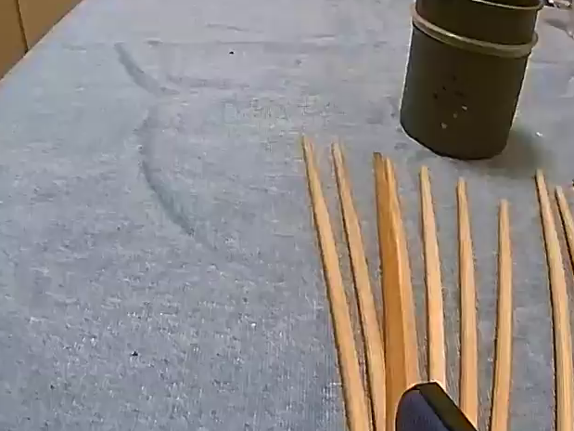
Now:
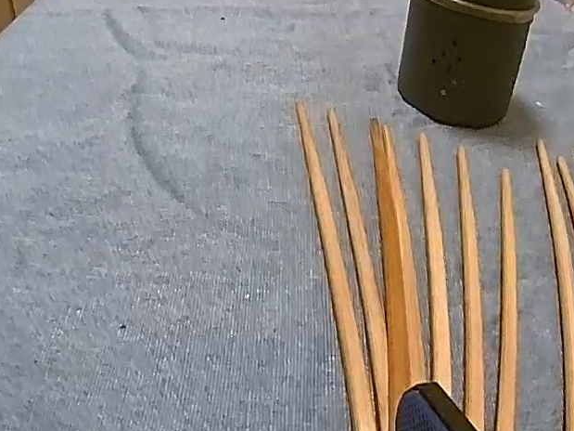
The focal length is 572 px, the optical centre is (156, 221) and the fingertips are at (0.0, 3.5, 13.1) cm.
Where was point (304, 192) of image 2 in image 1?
[309, 225]
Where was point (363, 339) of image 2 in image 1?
[362, 366]
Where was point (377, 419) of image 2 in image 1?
out of view
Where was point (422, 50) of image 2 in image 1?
[423, 85]
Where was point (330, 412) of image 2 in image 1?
out of view
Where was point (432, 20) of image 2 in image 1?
[433, 56]
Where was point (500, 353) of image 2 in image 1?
[494, 378]
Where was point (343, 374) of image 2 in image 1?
[343, 400]
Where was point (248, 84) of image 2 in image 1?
[256, 118]
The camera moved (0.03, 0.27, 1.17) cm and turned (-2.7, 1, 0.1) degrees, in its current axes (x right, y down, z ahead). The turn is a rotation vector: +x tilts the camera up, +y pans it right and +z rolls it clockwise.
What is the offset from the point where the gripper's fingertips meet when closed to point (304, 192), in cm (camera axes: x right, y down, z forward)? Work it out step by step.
Match in image 1: (309, 225)
Lens distortion: small
With the camera's turn undone = (309, 225) rotated by (2.7, -1, -0.1) degrees = (298, 198)
Parallax in x = 298 − 304 = -6 px, too small to triangulate
Estimated depth ≈ 25.7 cm
Right of the camera ≈ 6.8 cm
Down from the camera ≈ -1.3 cm
From the fingertips = (right, down, depth) − fingertips = (6.8, -1.3, 25.7) − (0.0, 3.5, 13.1) = (6.8, -4.8, 12.6) cm
Would closing now pinch that exact spot? no
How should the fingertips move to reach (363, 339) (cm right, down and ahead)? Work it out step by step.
Match in image 1: (362, 366)
Lens distortion: too large to triangulate
Estimated depth ≈ 18.9 cm
Right of the camera ≈ 7.3 cm
Down from the camera ≈ 4.1 cm
From the fingertips = (right, down, depth) − fingertips = (7.3, 4.1, 18.9) − (0.0, 3.5, 13.1) = (7.3, 0.6, 5.8) cm
Would closing now pinch that exact spot? no
